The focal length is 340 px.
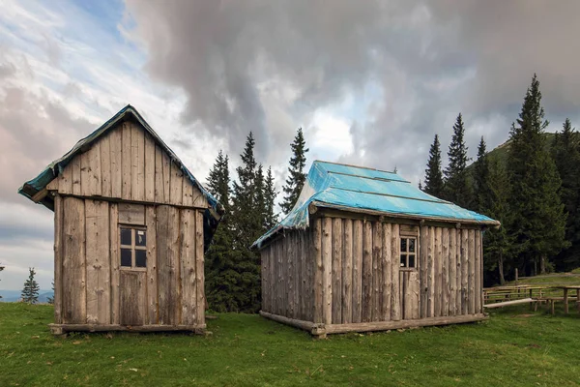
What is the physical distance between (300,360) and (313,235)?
398 centimetres

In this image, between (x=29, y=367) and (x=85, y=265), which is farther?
(x=85, y=265)

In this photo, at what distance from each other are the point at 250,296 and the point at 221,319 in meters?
21.3

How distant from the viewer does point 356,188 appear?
13.4 metres

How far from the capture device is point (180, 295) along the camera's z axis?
10.0 metres

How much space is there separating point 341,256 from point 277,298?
4951 mm

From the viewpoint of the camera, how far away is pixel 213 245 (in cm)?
3397

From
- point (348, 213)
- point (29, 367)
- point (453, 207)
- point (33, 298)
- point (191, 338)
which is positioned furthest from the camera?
point (33, 298)

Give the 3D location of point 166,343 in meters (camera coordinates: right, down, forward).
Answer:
(-3.20, 3.91, 8.97)

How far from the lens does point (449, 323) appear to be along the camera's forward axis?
1300 cm

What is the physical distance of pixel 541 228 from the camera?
1442 inches

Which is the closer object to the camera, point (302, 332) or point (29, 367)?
point (29, 367)

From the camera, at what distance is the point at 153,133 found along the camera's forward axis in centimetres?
1000

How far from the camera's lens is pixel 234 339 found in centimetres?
1020

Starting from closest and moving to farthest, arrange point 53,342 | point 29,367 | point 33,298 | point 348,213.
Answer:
point 29,367 → point 53,342 → point 348,213 → point 33,298

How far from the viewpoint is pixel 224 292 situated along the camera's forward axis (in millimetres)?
33656

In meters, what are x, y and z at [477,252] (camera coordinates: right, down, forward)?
(7.66, 2.39, 14.12)

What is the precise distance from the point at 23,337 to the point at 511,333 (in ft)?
48.8

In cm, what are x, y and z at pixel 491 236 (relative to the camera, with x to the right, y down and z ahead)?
(2227, 475, 3812)

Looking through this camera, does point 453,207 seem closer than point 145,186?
No

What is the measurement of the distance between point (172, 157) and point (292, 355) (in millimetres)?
6411

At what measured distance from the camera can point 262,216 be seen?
41312mm

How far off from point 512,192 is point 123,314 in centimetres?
4494
